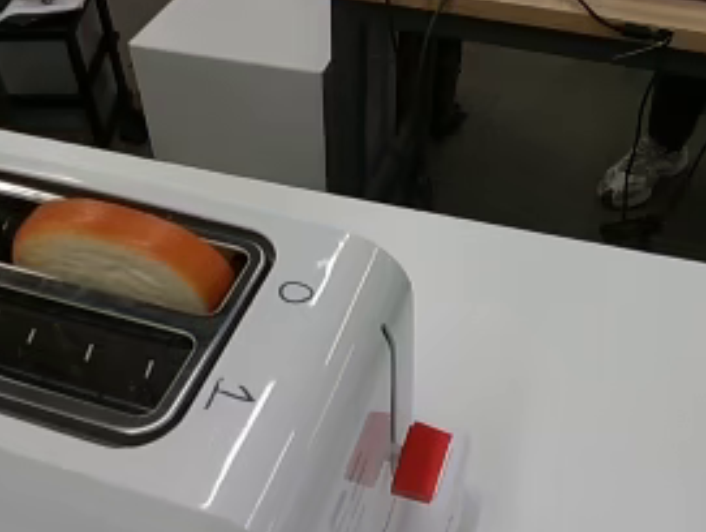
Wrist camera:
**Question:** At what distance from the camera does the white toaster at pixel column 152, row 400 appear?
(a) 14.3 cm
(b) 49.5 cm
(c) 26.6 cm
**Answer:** c

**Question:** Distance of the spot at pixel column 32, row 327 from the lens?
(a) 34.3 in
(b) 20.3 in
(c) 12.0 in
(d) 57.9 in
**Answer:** c

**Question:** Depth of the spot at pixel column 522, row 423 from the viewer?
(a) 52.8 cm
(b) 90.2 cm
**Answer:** a

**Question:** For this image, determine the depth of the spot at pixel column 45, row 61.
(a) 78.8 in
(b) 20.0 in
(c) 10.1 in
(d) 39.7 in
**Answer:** a

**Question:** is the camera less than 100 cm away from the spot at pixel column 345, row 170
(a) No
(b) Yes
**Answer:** a

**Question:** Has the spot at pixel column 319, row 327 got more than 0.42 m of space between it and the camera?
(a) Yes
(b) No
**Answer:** b

